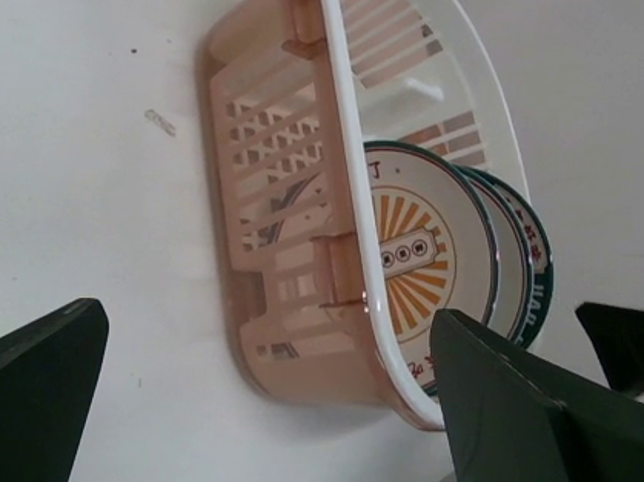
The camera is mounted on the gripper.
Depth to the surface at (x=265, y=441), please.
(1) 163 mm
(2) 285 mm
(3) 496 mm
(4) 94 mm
3
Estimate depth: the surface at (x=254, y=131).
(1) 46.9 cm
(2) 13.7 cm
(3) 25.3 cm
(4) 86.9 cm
1
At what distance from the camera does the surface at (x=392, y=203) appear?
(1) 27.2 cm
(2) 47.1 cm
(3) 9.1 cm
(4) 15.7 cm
2
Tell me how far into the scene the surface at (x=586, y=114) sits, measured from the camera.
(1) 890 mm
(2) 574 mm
1
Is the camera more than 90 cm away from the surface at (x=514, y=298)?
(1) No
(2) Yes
1
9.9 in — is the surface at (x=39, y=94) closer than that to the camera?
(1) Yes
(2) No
2
